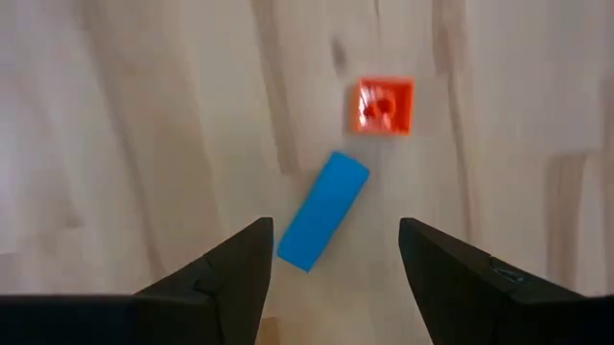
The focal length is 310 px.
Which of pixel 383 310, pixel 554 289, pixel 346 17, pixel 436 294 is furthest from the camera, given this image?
pixel 383 310

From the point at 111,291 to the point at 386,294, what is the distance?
0.608 ft

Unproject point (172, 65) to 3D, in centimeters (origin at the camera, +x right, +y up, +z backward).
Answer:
(-8.4, 6.7, -18.8)

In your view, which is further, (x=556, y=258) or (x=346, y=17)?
(x=556, y=258)

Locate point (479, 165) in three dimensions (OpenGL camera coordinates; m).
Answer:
(0.114, 0.007, -0.208)

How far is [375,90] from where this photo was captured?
0.187 metres

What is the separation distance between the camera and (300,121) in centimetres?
19.7

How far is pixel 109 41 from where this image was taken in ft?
0.603

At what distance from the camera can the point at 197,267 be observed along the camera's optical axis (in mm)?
69

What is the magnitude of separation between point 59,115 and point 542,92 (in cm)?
30.8

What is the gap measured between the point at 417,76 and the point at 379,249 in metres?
0.117

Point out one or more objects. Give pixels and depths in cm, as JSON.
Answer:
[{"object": "small orange cube", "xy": [385, 105], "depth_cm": 18.4}, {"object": "blue bar", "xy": [322, 211], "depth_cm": 19.0}]

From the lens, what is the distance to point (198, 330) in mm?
52

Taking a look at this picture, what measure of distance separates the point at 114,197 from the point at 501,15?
272mm

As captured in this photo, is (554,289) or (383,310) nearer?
(554,289)

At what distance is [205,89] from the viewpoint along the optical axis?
7.52 inches

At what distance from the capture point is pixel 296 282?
0.211 metres

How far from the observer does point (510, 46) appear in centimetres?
19.9
